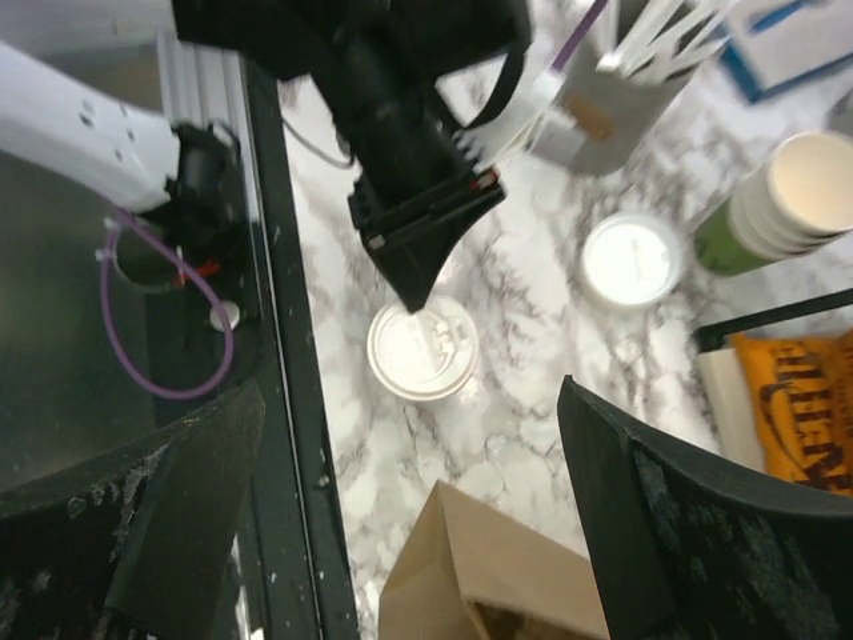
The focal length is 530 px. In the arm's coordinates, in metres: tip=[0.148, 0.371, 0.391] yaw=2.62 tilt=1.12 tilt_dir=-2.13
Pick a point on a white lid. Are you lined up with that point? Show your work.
White lid: at (421, 354)
Spot straight below the gripper: (401, 438)
Gap right in the picture ≈ 0.015 m
Gap up in the picture ≈ 0.060 m
Picture right, in the arm's axes = (cos(yaw), sin(yaw)) = (cos(2.62), sin(2.62)) = (-0.867, 0.498)
Picture up, in the arm's axes = (-sin(yaw), cos(yaw)) = (-0.498, -0.867)
Move = gap right × picture right + gap up × picture up = 0.015 × (-0.867, 0.498) + 0.060 × (-0.498, -0.867) = (-0.043, -0.045) m
Target = tip + move = (0.148, 0.371) + (-0.043, -0.045) = (0.105, 0.326) m
Distance to move = √((-0.043)² + (-0.045)²) = 0.062 m
Lined up (within 0.02 m)? 0.062 ≥ 0.02, so no
